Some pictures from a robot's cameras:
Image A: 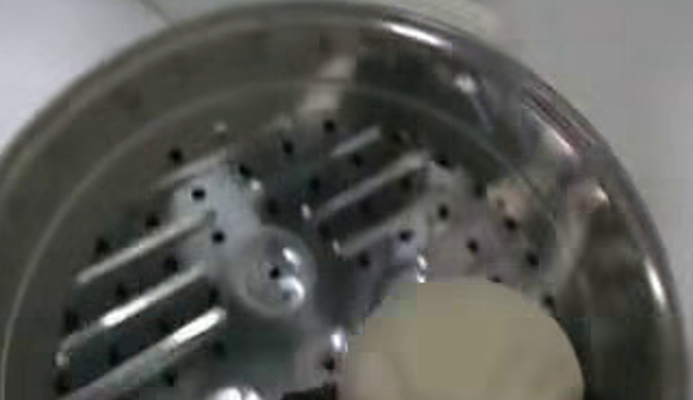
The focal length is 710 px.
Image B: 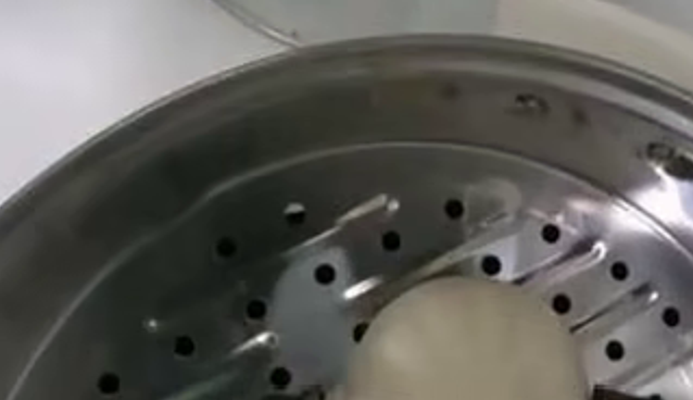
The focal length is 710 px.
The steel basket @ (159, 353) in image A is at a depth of 33.6 cm.
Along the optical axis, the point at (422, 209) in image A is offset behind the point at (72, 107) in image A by 7.9 cm.
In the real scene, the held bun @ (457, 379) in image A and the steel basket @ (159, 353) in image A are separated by 16.8 cm, point to point.
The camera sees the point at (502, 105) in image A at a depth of 32.7 cm.
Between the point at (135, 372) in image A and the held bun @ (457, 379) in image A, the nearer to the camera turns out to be the held bun @ (457, 379) in image A.
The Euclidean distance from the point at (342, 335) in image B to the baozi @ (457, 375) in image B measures 4.0 cm.
